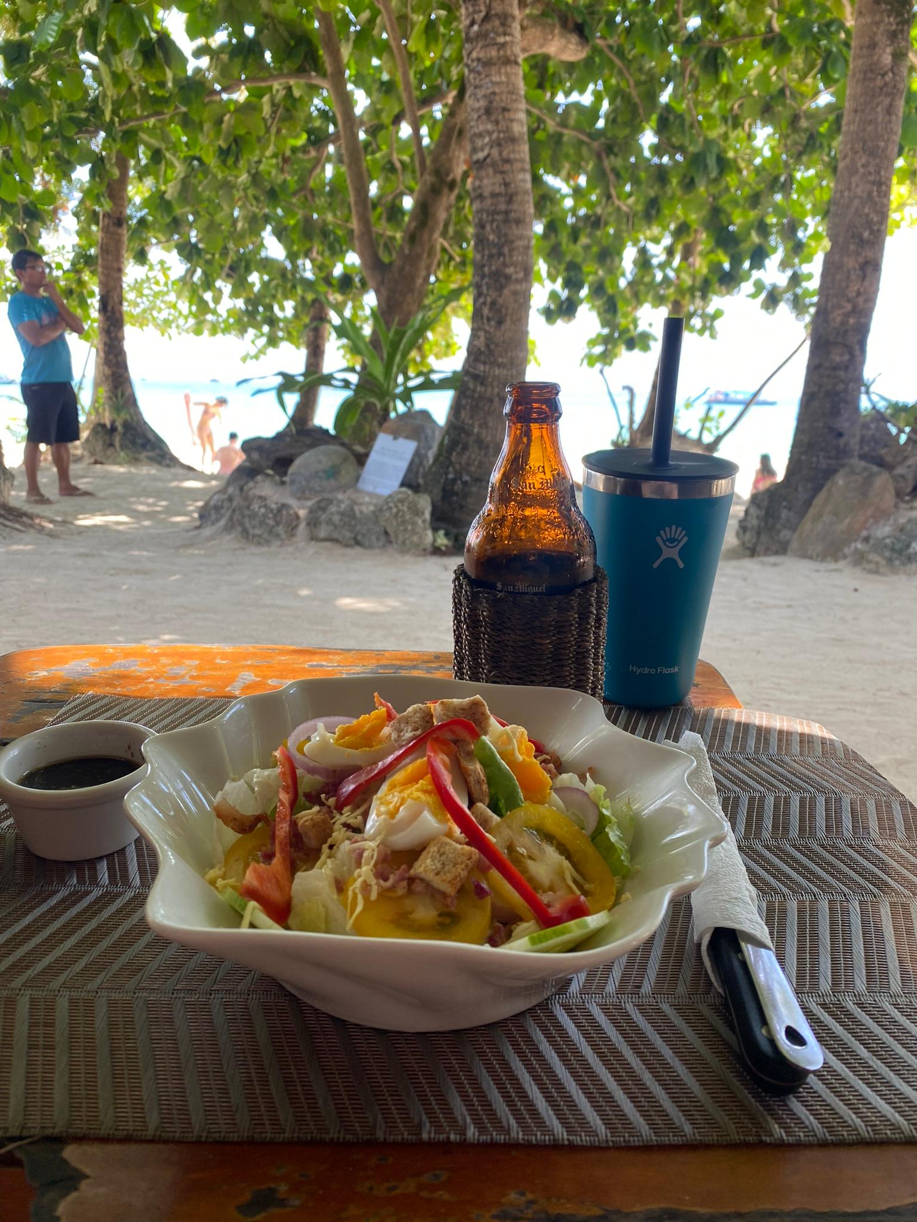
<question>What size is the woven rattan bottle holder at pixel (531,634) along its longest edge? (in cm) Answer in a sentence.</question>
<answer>Measured end to end, the woven rattan bottle holder at pixel (531,634) is approximately 8.6 centimeters.</answer>
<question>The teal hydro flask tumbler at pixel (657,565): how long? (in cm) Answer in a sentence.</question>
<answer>The real-world length of the teal hydro flask tumbler at pixel (657,565) comes to approximately 15.5 centimeters.</answer>
